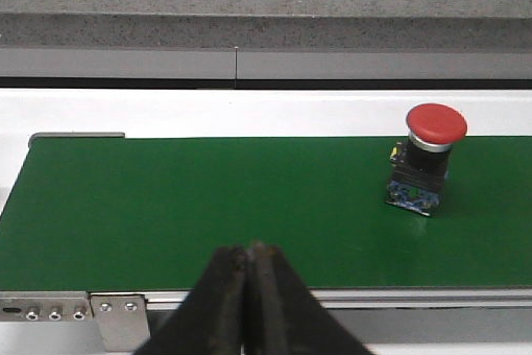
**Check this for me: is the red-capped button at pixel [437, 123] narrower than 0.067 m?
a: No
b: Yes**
b

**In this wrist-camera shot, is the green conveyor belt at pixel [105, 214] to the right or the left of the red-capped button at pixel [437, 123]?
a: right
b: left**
b

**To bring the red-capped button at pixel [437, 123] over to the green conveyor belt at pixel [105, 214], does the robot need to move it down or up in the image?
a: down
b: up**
a

